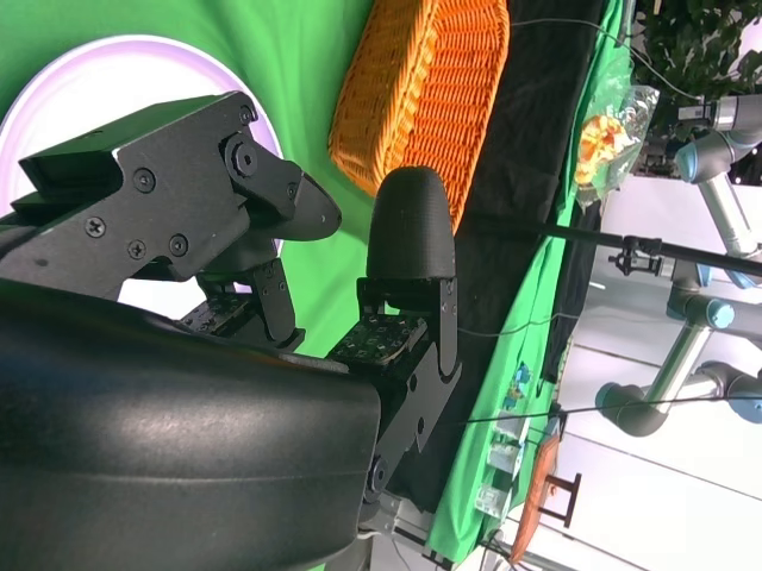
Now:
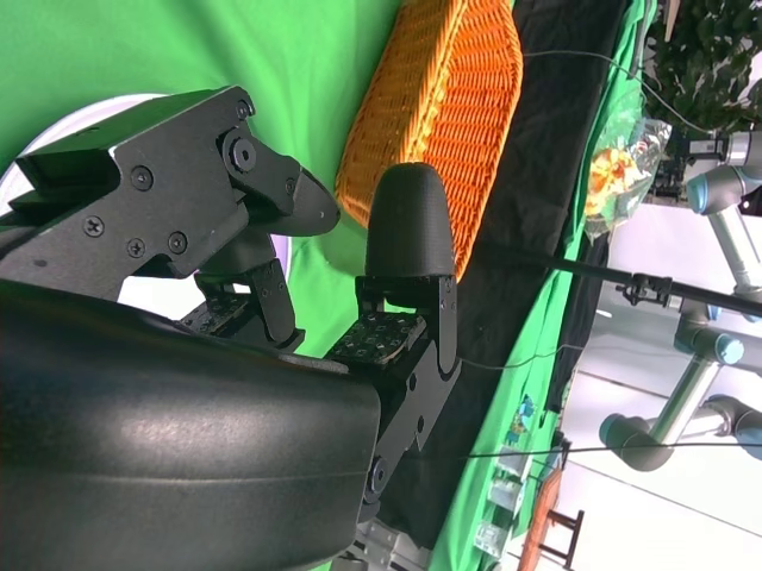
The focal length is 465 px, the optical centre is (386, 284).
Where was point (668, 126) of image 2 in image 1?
[655, 91]
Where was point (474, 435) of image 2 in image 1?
[472, 401]
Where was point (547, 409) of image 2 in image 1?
[543, 379]
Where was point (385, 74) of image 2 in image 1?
[373, 31]
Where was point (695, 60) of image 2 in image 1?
[685, 33]
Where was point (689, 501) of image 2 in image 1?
[684, 466]
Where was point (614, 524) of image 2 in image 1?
[612, 491]
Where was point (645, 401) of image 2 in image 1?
[639, 370]
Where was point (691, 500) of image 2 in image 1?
[685, 465]
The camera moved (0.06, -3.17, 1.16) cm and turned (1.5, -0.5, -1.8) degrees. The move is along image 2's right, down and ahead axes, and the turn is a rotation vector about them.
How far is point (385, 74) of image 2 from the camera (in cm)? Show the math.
Same point in image 1: (373, 31)
Lens distortion: small
Without the rotation = (373, 31) rotated by (-1.5, 0.5, 1.8) degrees = (385, 46)
Shift in y = 46 − 74 = -28 px
Pixels from centre = 46 − 284 = -238 px
Depth = (focal length × move down − pixels from centre × move ahead) ÷ shift = (465 × (-3.17) − (-238) × 1.16) ÷ (-28) = (-1474.05 − (-276.08)) ÷ (-28) = -1197.97 ÷ (-28) = 42.8 cm
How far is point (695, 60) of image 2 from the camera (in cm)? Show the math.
Same point in image 1: (685, 33)
Lens distortion: small
Without the rotation = (685, 33) rotated by (-1.5, 0.5, 1.8) degrees = (694, 57)
Shift in y = 57 − 60 = -3 px, too small to triangulate
Depth ≈ 337.2 cm
